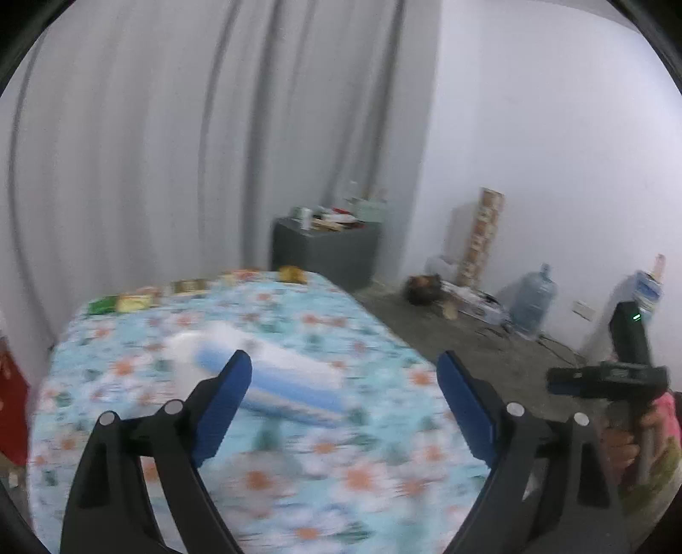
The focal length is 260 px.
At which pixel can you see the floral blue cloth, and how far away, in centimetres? (x=341, y=469), 21cm
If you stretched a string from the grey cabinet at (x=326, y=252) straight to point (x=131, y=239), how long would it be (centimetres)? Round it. 94cm
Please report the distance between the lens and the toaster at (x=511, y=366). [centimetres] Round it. This image doesn't seem to have a toaster in it.
